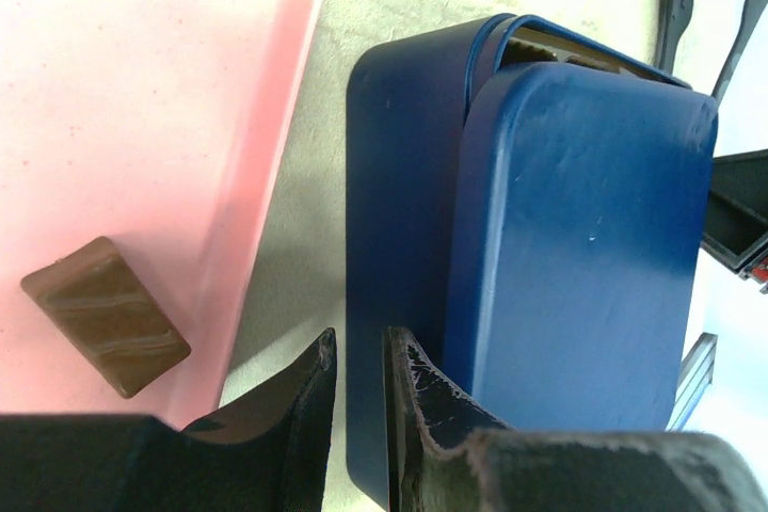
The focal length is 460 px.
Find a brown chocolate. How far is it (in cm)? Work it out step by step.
Pixel: (86, 290)
Edge pixels: (63, 259), (152, 380)
Size in the image = √((152 - 63)² + (380 - 259)²) = 150 px
True size ≈ 3.5 cm
Distance = focal length · true size / size in the image = 460 · 3.5 / 150 = 10.7 cm
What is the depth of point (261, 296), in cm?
14.7
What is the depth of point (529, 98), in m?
0.118
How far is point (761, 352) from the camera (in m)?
0.588
